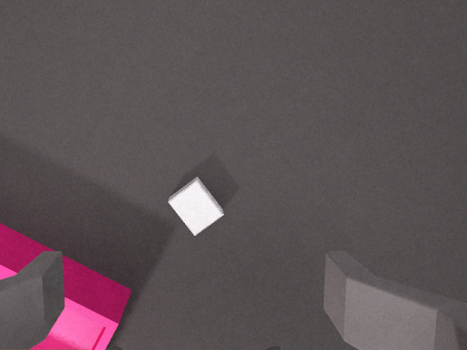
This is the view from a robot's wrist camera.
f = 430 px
The separation between the fingertips and pixel (92, 133) measures 15 centimeters.
In the camera picture, the vertical way to aim at pixel (228, 43) is up.
Lining the jaws up with pixel (181, 313) requires a translation of 1 centimeter to the left and 8 centimeters down.
Relative to the fingertips, the closer of the tray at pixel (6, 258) and the block is the block.
The remaining forward travel before the fingers are even with pixel (228, 43) is 13 centimeters.
